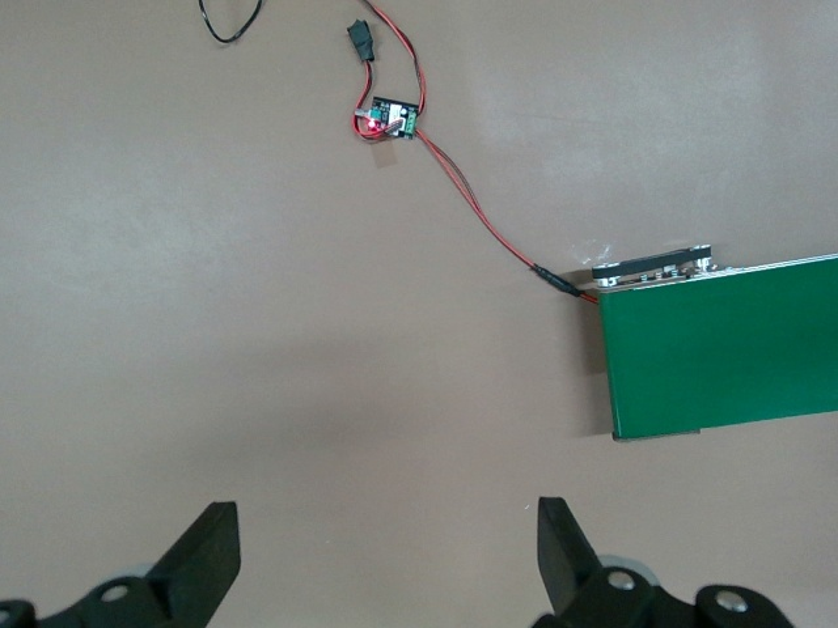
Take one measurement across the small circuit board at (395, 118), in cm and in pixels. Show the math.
Real size ≈ 4.9 cm
Endpoints: (369, 113), (415, 122)
Size in the image = sqrt((415 - 369)^2 + (122 - 113)^2) = 47 px
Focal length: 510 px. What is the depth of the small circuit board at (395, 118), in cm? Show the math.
Distance from the camera = focal length * real size / size in the image = 510 * 4.9 / 47 = 53.2 cm
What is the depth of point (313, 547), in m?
0.629
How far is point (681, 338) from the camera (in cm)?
48.2
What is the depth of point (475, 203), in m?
0.544
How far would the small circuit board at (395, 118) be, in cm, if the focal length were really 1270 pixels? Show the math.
Distance from the camera = focal length * real size / size in the image = 1270 * 4.9 / 47 = 132.4 cm
